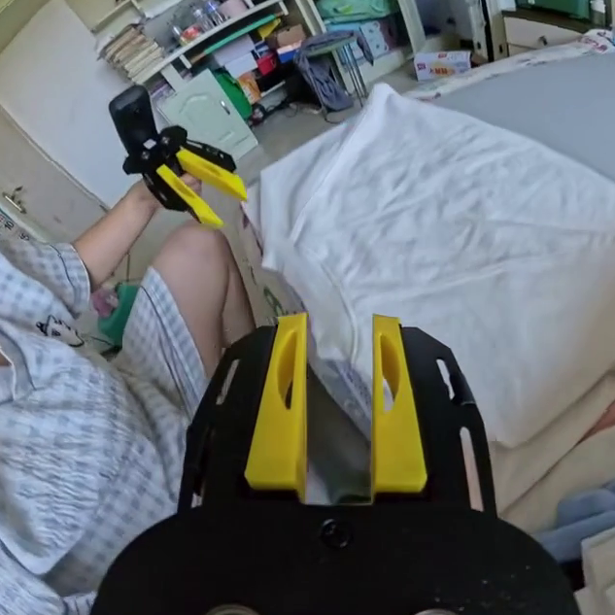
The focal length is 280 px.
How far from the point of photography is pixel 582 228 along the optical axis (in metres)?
0.22

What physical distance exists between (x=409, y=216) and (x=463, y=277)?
0.12 meters

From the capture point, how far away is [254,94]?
6.412ft

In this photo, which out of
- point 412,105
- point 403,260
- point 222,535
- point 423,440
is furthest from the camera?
point 412,105

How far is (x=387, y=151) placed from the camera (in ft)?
1.40

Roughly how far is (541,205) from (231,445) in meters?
0.40

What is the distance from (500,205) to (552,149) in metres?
0.18

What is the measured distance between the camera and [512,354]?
8.41 inches

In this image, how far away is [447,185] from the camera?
1.105 feet

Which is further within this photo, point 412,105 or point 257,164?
point 257,164

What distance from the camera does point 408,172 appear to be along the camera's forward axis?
0.38m

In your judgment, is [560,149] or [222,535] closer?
[222,535]

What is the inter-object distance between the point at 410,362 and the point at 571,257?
0.29 m

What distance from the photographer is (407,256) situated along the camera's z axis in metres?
0.32

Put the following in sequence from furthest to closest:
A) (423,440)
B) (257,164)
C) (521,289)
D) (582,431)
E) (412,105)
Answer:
(257,164) > (412,105) > (521,289) > (582,431) > (423,440)

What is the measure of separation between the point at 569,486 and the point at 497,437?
0.09 m

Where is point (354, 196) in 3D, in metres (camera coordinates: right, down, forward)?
(0.068, -0.171, 0.402)

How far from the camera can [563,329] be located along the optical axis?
0.625ft

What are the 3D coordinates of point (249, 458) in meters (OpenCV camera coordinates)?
(-0.016, 0.038, 0.064)

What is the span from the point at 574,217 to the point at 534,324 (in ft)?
0.56

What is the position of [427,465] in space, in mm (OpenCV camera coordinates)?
(29, 39, 57)

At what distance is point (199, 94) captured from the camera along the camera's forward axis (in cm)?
163.8

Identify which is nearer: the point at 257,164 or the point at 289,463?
the point at 289,463
